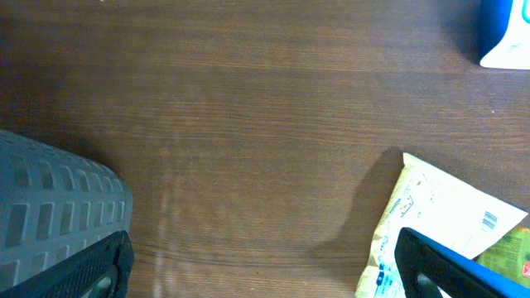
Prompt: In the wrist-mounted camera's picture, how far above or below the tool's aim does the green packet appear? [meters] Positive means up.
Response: -0.159

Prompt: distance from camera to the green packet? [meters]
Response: 0.287

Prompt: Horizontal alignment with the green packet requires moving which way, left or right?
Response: right

